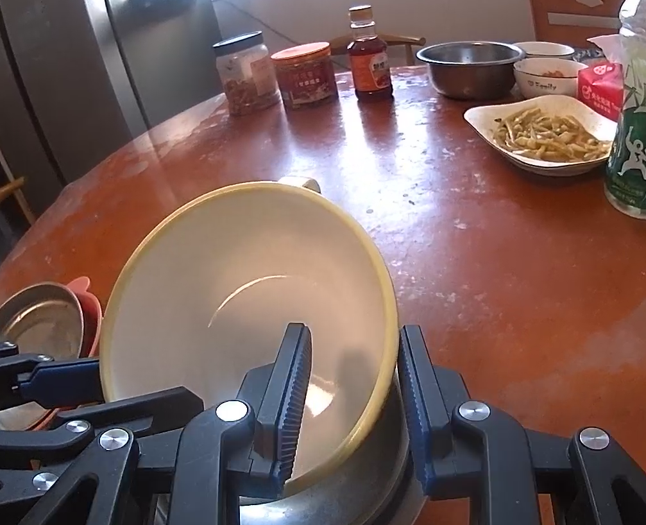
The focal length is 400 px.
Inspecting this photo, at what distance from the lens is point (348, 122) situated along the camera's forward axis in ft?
1.737

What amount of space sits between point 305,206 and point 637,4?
0.896 ft

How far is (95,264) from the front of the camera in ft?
1.310

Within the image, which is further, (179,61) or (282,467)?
(179,61)

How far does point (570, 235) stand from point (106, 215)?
0.542m

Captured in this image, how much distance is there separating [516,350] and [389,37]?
1311 millimetres

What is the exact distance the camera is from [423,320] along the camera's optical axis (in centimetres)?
24.9

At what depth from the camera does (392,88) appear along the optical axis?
57.5 cm

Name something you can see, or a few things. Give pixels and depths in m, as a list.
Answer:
- steel bowl [346,500]: 0.126 m
- steel plate [38,321]: 0.282 m
- round brown table [525,295]: 0.241 m

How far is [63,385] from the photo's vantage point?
12.7cm

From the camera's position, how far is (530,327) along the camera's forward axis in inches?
8.72

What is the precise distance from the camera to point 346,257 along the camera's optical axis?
139 millimetres

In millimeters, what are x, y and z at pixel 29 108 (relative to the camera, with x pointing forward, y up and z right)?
(1039, 511, -1061)

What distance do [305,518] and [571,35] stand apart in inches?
50.88

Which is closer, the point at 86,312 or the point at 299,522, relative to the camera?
the point at 299,522

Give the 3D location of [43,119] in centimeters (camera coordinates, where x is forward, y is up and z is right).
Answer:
(105.5, 46.3, -98.8)

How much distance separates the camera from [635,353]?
0.180 metres

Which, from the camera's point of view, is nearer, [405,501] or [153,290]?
[405,501]
